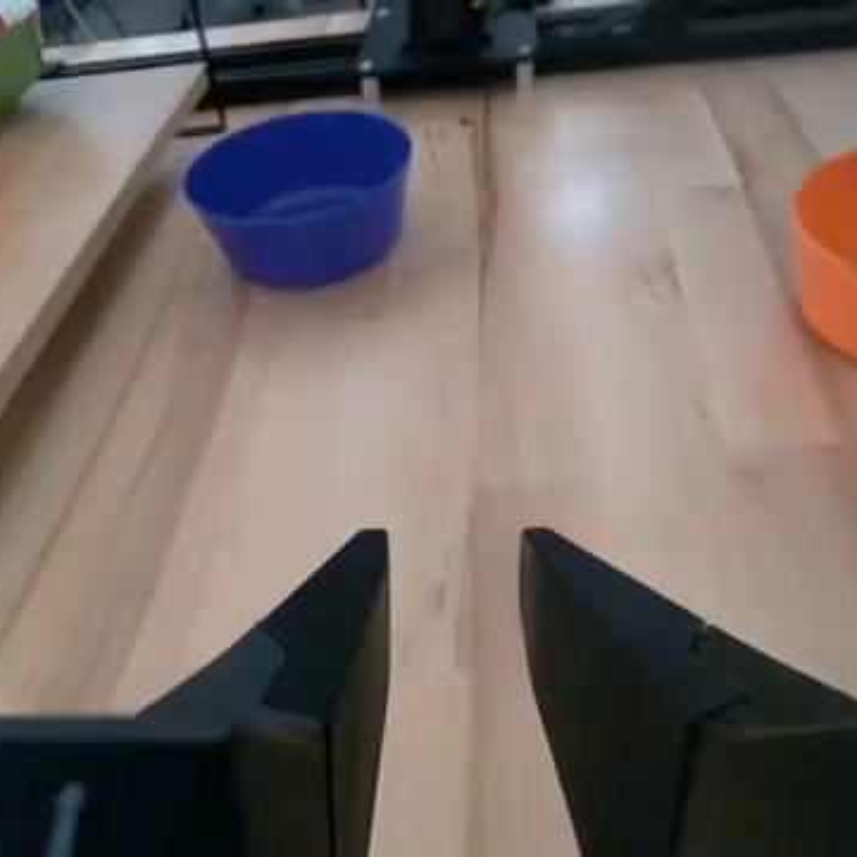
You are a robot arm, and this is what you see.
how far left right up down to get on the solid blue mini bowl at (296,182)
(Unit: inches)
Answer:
2.6 inches to the left, 1.7 inches up
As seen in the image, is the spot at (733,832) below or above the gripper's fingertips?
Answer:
below
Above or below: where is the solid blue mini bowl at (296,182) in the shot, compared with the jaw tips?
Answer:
above
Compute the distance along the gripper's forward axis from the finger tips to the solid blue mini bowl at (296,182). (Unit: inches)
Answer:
15.0 inches
